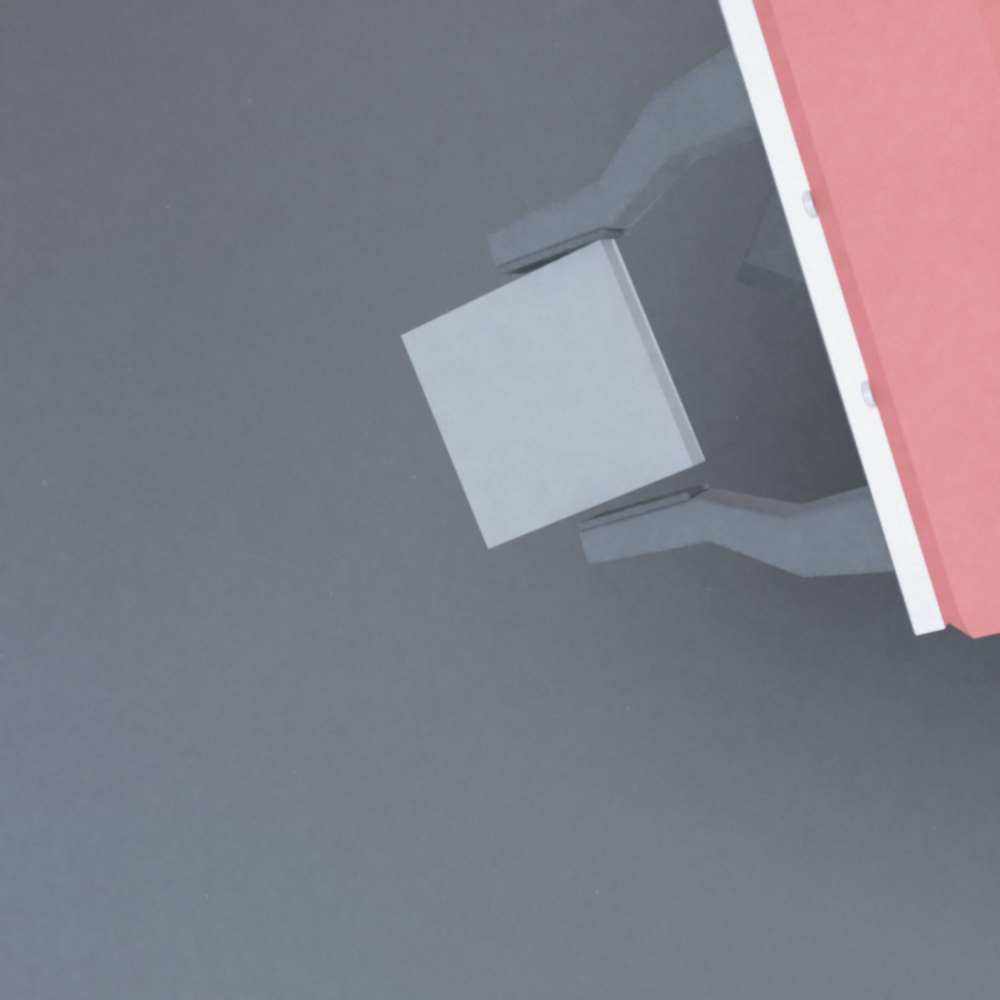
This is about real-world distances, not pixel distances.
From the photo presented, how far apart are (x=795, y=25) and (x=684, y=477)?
1027mm

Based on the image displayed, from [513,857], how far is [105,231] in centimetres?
60.2

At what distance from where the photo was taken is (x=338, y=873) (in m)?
1.239

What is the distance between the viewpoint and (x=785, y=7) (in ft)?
0.894

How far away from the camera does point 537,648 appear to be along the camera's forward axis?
1.269 m

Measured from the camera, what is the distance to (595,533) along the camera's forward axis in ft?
1.017

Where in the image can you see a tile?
[552,394]

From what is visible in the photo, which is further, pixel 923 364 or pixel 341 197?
pixel 341 197

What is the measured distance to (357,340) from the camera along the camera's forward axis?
1318mm

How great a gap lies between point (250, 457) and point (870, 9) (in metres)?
1.067

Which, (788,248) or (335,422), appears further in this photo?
(335,422)

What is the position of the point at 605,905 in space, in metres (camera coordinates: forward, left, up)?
(1.231, -0.079, -0.305)

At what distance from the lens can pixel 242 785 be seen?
4.109 feet

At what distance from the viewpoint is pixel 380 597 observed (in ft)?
4.194

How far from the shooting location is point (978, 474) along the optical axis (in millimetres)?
271

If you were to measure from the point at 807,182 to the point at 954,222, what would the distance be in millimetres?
27

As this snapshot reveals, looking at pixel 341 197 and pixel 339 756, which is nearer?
pixel 339 756

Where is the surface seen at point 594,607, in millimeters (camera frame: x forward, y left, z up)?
(1274, -74, -84)
